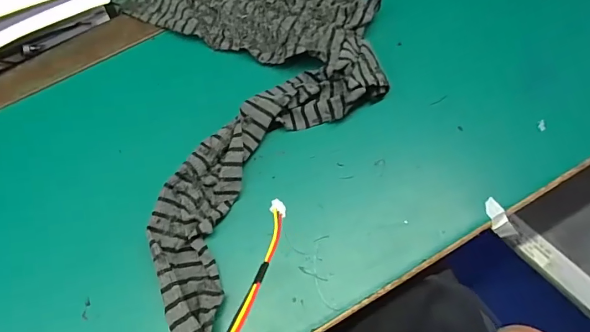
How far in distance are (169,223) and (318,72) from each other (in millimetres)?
175

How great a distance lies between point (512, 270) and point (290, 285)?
1.730 feet

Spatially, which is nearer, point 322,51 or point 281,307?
point 281,307

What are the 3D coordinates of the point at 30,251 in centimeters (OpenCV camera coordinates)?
(-63.5, 20.6, 87.9)

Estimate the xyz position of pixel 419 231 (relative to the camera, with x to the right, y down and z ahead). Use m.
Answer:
(0.085, 0.045, 0.299)

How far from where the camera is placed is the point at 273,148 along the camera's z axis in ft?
1.063

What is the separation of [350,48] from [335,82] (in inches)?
1.27

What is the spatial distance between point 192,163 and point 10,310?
0.837 m

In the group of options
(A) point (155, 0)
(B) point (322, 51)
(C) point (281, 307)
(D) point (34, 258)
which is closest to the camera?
(C) point (281, 307)

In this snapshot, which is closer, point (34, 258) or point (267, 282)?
point (267, 282)

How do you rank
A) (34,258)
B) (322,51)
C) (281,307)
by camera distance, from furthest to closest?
(34,258) → (322,51) → (281,307)

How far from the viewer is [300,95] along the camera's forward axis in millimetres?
330

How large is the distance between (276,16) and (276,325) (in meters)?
0.265

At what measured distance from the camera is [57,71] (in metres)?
0.354

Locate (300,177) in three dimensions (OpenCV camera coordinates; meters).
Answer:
(0.003, 0.009, 0.315)

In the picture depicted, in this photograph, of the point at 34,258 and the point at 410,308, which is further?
the point at 34,258

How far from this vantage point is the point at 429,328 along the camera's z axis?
33.5cm

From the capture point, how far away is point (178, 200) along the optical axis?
287 mm

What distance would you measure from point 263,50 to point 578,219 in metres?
0.605

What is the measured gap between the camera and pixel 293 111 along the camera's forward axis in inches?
13.22

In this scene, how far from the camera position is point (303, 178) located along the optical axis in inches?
12.41

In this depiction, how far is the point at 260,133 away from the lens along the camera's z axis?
1.032ft

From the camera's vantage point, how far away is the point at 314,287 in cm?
28.1
